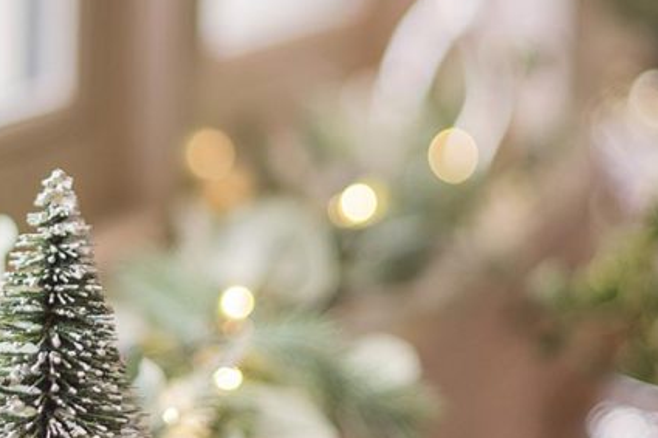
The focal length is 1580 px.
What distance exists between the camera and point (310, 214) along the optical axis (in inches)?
39.7

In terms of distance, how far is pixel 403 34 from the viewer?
1265mm

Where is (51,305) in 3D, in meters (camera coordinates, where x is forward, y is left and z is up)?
(0.53, 0.09, -0.03)

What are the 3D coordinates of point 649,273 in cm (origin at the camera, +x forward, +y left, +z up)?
(100, -20, -3)

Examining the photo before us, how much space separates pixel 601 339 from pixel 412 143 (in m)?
0.28

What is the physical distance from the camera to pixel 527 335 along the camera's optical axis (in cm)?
116

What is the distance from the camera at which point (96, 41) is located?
38.5 inches

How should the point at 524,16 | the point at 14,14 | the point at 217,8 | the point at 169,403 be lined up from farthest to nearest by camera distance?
the point at 524,16, the point at 217,8, the point at 14,14, the point at 169,403

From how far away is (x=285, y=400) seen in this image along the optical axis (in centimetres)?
74

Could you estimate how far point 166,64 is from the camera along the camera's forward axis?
3.27 ft

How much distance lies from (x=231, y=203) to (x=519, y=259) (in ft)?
0.79

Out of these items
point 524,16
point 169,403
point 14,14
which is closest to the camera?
point 169,403

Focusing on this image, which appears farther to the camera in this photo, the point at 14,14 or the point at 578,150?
the point at 578,150

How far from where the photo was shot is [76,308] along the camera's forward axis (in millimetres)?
535

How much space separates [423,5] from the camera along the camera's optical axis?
4.10ft

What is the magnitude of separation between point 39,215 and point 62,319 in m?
0.04

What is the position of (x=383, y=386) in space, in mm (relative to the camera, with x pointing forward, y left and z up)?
(758, -25, -79)

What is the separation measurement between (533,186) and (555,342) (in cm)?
26

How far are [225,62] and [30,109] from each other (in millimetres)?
251

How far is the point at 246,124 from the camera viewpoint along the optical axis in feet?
3.65

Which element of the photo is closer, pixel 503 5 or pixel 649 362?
pixel 649 362

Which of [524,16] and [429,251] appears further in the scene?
[524,16]

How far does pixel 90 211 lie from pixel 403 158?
24 cm
